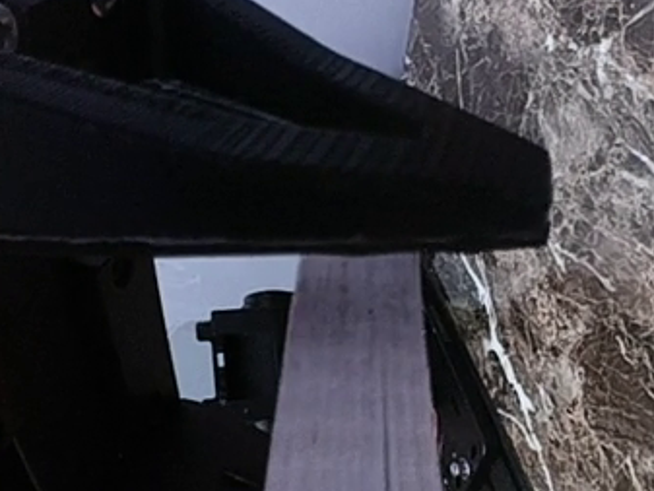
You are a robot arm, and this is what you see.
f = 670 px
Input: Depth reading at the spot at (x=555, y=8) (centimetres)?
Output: 27.9
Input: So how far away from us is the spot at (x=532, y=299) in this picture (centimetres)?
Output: 31.8
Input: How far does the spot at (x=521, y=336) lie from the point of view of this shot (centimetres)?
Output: 33.4
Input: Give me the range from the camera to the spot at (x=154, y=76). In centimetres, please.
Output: 9.7
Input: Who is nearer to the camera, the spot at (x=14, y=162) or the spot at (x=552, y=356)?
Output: spot at (x=14, y=162)
